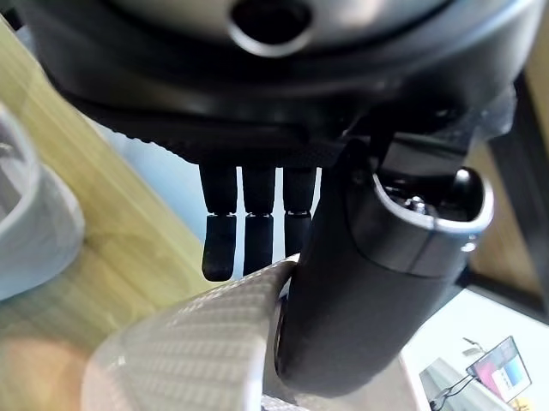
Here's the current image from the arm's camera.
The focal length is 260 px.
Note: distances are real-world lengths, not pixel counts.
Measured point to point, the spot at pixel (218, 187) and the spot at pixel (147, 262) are 14 centimetres apart.
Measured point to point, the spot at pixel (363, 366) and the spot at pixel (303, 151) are 7 centimetres apart.
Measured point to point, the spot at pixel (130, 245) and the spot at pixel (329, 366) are 22 centimetres apart.
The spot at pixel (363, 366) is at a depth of 7 centimetres.
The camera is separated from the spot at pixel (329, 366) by 7 centimetres.
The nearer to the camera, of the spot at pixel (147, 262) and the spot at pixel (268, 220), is the spot at pixel (268, 220).
